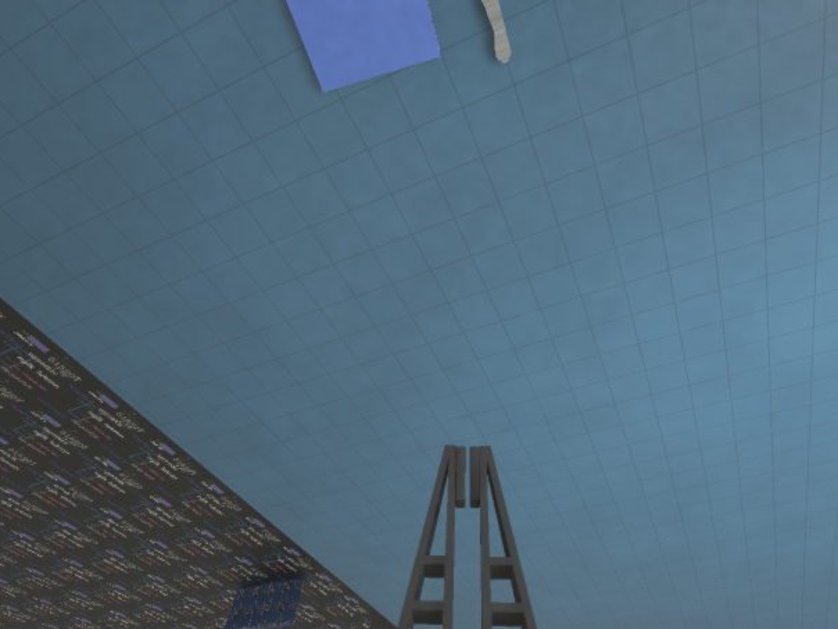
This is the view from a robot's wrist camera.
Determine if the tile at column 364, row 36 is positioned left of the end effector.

yes

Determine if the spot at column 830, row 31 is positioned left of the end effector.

no

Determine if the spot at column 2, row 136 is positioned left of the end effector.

yes

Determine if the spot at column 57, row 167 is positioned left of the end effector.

yes

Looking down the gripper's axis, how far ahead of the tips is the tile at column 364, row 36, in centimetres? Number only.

17.5

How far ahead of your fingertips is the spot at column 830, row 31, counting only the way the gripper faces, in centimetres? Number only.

17.8

